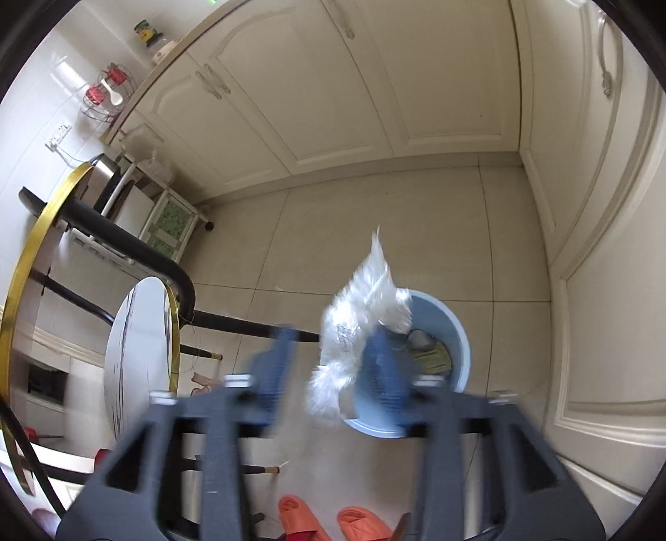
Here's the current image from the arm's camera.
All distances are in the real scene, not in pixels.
Compute the norm of the vector from the spot at pixel (479, 162) to the spot at pixel (540, 368). Round it.
67 cm
What's the extra depth of the spot at pixel (339, 80) beyond the blue bin located at (454, 333)? Round it.
20 cm
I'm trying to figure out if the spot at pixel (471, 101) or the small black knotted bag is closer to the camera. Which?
Not found
